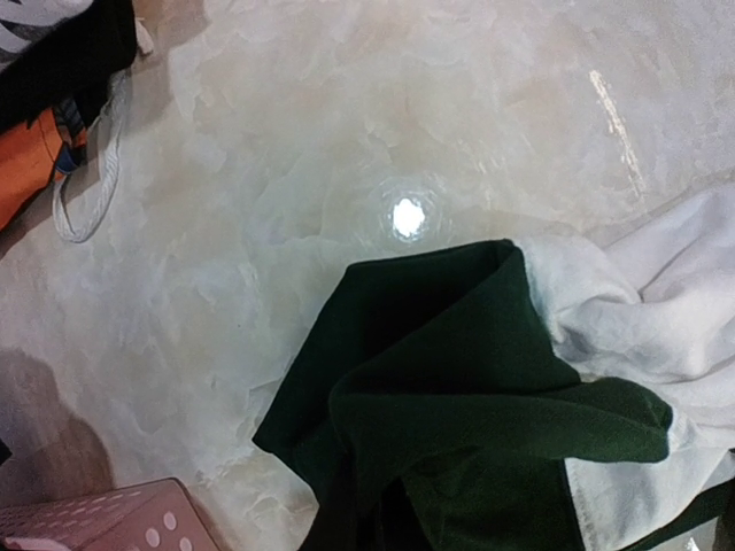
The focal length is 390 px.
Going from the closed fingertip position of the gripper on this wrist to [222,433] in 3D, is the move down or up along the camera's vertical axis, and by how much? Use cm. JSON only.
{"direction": "down", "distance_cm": 2.1}

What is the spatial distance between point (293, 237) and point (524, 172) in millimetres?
97

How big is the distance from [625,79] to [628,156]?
39 millimetres

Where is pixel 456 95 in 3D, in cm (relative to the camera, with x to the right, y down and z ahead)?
(3.8, -7.2, 14.9)

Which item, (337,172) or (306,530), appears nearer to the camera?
(306,530)

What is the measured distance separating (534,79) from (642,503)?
0.586ft

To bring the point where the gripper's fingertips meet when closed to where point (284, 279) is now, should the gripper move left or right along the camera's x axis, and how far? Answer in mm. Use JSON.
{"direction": "left", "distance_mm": 33}

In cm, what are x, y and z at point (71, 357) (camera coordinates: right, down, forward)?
(-16.2, 4.9, 17.1)

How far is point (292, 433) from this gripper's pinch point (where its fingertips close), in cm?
6.2

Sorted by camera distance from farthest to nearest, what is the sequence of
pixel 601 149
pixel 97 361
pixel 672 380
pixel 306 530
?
pixel 97 361
pixel 601 149
pixel 672 380
pixel 306 530

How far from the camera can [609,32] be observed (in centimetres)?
14.0

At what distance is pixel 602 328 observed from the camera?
0.108 meters

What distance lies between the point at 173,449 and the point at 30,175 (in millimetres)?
155

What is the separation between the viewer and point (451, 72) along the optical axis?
149 mm

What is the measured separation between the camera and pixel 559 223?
143 millimetres

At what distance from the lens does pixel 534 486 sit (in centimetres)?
12.7

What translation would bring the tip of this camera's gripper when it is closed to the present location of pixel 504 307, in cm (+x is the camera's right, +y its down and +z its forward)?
(4.1, -4.2, 1.9)

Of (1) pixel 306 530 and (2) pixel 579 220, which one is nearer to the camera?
(1) pixel 306 530

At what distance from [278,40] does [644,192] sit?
179 mm

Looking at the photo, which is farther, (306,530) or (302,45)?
(302,45)

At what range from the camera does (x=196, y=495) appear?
6.30 inches

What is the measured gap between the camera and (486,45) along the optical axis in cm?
14.7

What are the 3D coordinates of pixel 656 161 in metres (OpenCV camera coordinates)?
(0.131, -0.049, 0.137)

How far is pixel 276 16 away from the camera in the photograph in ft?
0.523

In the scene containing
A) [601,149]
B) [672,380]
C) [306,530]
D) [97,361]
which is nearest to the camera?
[306,530]

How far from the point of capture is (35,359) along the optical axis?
17.5 cm

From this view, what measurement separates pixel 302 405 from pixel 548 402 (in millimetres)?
91
